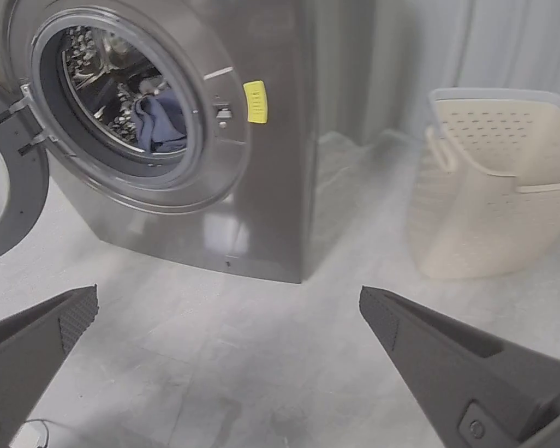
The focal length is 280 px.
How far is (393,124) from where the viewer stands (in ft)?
3.094

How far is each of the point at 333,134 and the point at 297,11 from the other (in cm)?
79.6

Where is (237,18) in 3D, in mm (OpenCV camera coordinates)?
(-34, -193, 221)

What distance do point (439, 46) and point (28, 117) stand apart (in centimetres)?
103.2

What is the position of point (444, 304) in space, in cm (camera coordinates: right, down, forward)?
(37.4, 19.7, 63.0)

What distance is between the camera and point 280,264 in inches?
23.97

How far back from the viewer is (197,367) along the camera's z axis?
58.1cm

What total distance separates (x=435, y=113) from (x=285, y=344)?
542 millimetres

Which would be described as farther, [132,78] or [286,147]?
[132,78]

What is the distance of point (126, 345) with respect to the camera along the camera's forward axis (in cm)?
60.0

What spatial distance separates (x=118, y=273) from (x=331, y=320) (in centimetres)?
55.5

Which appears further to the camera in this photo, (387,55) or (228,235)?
(387,55)

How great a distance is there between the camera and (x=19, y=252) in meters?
0.739

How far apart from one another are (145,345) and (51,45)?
641 mm

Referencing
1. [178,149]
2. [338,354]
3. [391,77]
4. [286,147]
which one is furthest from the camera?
[391,77]

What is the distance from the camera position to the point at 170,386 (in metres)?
0.555

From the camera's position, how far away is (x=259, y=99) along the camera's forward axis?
29.4cm

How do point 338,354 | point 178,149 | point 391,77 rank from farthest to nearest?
1. point 391,77
2. point 338,354
3. point 178,149

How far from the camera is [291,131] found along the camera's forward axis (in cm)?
32.7

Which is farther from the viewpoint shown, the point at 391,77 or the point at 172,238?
the point at 391,77

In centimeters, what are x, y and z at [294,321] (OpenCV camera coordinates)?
(3.5, 21.5, 64.0)

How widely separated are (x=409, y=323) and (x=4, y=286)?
1.080 meters

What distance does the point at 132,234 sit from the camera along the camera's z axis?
650mm
